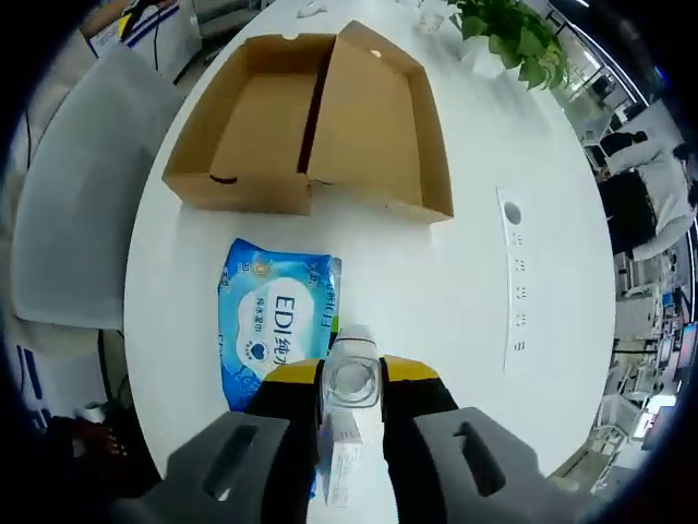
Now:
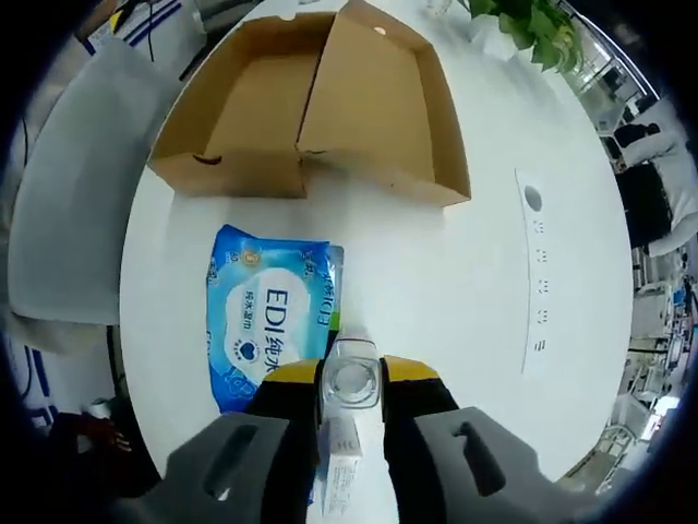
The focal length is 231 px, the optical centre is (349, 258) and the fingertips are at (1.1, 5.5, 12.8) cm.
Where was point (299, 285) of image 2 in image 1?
[304, 292]
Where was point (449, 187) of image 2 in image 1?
[435, 209]
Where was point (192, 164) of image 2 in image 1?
[208, 182]
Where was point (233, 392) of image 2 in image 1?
[243, 390]
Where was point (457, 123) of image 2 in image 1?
[443, 149]
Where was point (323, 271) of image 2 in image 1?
[326, 280]
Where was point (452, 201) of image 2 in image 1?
[438, 219]
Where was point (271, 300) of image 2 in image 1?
[279, 306]
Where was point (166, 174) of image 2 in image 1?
[179, 189]
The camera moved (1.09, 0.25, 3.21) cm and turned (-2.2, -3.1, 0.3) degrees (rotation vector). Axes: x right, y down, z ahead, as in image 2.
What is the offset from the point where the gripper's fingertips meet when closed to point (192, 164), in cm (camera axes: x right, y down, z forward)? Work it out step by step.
In image 1: (208, 182)
Lens distortion: too large to triangulate
Depth by eye ~ 15.0 cm
Right of the camera ~ -13.4 cm
Down from the camera ~ -8.0 cm
Offset = (right, down, depth) - fingertips = (-13.4, -8.0, 15.0) - (1.1, 5.5, 12.8) = (-14.5, -13.5, 2.2) cm
Is that point where the fingertips would close? no
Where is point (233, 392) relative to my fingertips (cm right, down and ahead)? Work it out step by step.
In image 1: (243, 390)
Lens distortion: too large to triangulate
Depth by eye ~ 16.7 cm
Right of the camera ~ -10.8 cm
Down from the camera ~ 12.5 cm
Offset = (right, down, depth) - fingertips = (-10.8, 12.5, 16.7) - (1.1, 5.5, 12.8) = (-11.9, 7.0, 3.9) cm
Is that point where the fingertips would close? no
